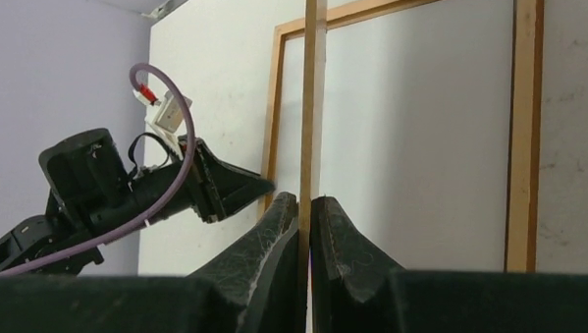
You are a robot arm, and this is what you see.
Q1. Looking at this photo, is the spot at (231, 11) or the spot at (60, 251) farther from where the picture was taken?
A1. The spot at (231, 11)

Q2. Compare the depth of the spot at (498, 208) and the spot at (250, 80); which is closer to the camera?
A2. The spot at (498, 208)

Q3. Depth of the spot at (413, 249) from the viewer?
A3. 40.9 centimeters

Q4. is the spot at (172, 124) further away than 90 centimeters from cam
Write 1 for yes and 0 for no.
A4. 0

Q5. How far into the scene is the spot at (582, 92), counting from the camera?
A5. 31.2 centimeters

